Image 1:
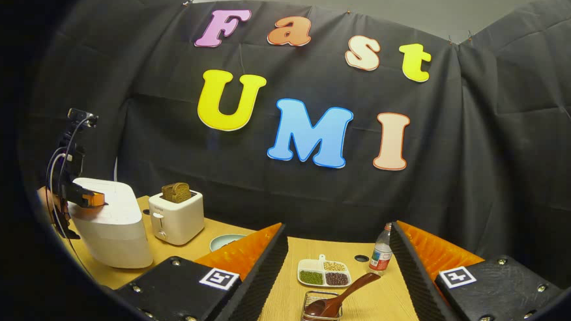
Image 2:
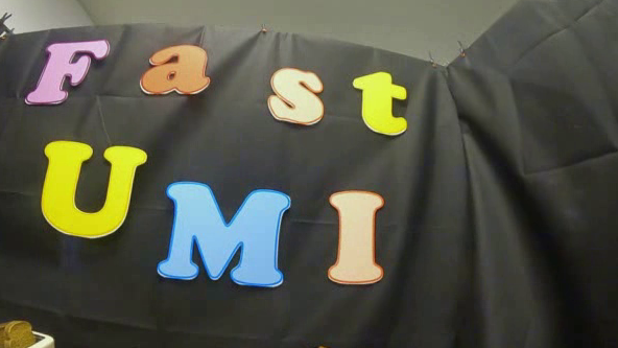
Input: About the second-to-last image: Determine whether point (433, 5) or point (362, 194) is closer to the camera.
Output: Point (362, 194).
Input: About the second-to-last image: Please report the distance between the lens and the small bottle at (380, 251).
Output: 515 mm.
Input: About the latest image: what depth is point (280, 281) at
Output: 857 mm.
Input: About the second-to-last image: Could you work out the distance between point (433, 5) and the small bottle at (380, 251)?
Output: 2572 mm.
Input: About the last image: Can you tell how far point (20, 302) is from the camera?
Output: 631 mm.
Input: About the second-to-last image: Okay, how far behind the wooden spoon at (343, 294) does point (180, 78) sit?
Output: 620 mm.
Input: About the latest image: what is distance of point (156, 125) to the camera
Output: 940 mm.
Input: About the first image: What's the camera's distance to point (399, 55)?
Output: 869 mm.
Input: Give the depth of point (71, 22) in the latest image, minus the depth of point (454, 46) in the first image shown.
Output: 1195 mm.
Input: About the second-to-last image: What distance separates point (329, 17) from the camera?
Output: 915 mm.
